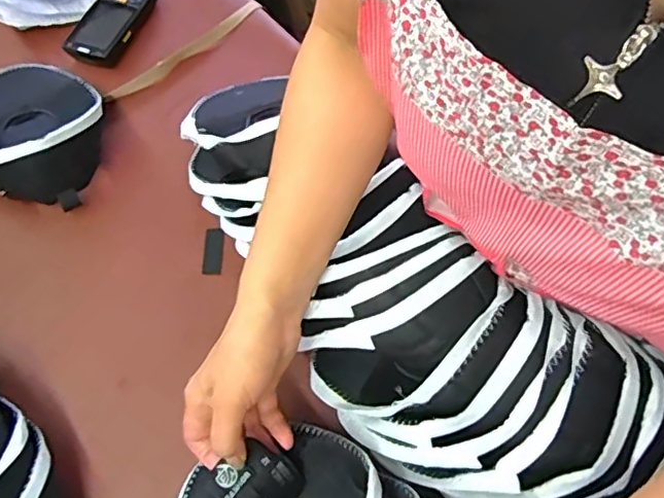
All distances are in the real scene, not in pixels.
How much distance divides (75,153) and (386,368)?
407 millimetres

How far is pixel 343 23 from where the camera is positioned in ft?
1.271

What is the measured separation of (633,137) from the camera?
20.4 cm

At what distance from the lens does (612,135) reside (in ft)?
0.681

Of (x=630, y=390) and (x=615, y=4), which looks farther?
(x=630, y=390)

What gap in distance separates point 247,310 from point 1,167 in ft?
1.156

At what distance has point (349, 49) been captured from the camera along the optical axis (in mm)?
413

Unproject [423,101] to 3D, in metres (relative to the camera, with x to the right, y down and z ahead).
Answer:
(0.046, -0.074, 0.285)

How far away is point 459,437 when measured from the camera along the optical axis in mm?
436

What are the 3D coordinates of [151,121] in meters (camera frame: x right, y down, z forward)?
(-0.223, -0.159, 0.725)

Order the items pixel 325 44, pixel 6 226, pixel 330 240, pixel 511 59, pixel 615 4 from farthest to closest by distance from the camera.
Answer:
pixel 6 226 > pixel 330 240 > pixel 325 44 > pixel 511 59 > pixel 615 4

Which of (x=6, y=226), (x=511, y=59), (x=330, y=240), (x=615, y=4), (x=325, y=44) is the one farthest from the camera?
(x=6, y=226)

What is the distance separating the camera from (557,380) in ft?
1.403

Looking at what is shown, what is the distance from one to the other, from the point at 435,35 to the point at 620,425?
0.321m

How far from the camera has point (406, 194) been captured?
0.532 m

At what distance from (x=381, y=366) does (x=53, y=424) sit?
1.085 ft

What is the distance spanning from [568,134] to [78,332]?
1.901 ft

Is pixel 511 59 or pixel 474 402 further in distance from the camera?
pixel 474 402

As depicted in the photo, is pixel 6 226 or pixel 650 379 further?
pixel 6 226

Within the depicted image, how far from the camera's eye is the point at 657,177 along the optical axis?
0.210 meters

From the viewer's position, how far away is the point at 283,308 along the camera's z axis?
0.450 meters

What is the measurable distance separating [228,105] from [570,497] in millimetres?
519

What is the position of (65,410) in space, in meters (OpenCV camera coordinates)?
(-0.267, 0.161, 0.603)
